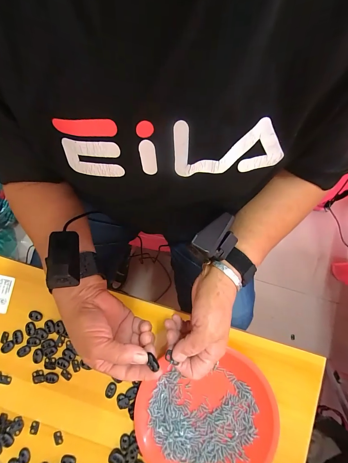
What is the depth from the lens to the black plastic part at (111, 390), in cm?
35.9
